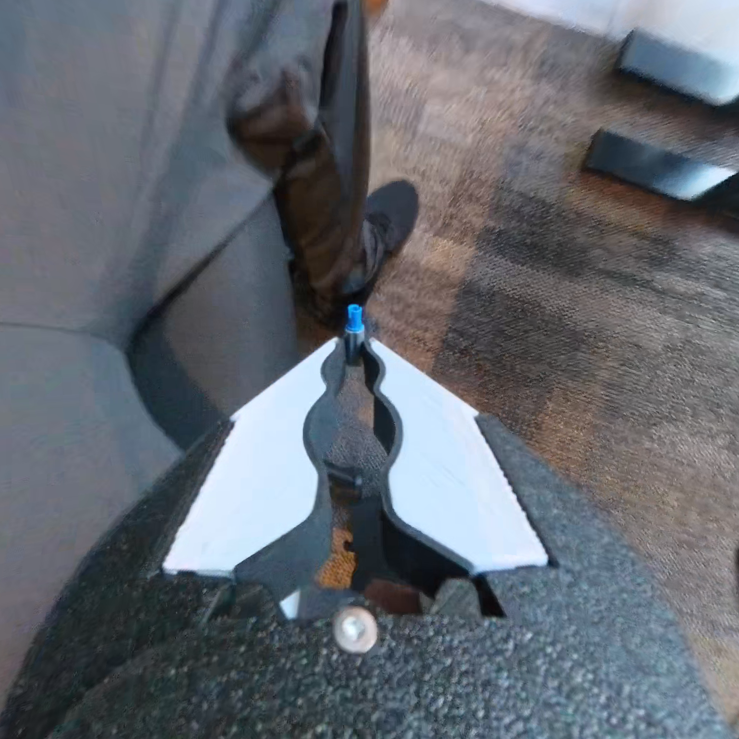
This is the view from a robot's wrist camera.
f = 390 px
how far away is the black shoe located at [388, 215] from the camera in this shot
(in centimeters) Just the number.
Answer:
70.4
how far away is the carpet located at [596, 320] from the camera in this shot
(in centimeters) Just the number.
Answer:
74.0
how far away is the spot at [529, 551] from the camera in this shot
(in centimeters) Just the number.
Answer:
6.6
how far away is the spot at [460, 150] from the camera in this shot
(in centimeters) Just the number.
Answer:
75.6
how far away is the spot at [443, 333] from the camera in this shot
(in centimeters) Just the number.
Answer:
73.5
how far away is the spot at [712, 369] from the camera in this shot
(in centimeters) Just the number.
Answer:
73.7
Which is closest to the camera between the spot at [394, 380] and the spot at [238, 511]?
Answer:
spot at [238, 511]
